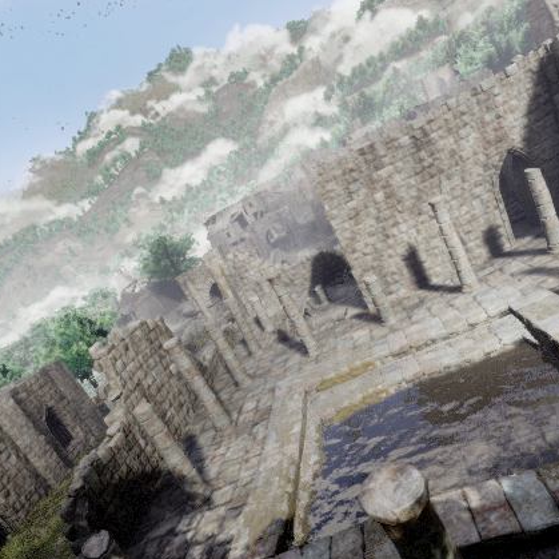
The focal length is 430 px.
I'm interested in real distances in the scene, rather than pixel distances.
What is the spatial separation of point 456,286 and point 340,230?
560 centimetres

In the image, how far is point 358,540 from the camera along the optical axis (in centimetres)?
754

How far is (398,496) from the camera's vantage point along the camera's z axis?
3.32 meters

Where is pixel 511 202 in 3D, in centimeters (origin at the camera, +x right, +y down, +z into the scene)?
(1371, -447, 2464)

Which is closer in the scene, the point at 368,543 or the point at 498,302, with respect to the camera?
the point at 368,543

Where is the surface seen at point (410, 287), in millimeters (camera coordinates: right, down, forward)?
(6232, 442, 19802)

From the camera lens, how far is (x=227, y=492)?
12.1 m

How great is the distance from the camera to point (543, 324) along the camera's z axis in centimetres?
1110

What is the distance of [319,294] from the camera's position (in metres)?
24.9

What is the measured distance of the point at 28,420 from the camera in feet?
82.5

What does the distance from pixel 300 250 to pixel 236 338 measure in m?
42.2

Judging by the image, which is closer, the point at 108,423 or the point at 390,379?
the point at 390,379

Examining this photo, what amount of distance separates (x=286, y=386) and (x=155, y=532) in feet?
21.0

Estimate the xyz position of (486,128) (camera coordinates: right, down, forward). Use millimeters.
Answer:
(8630, -6172, 17752)

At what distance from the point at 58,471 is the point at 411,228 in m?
24.0

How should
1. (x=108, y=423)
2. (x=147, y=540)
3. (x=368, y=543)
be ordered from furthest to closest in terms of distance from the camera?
(x=108, y=423) → (x=147, y=540) → (x=368, y=543)

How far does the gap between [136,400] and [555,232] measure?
55.0ft

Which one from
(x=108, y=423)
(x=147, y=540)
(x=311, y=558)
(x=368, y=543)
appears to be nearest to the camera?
(x=368, y=543)

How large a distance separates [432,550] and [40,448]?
27286mm

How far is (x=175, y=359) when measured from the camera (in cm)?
1497

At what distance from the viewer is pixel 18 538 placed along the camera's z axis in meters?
20.5

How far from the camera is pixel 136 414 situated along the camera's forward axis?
11675 millimetres
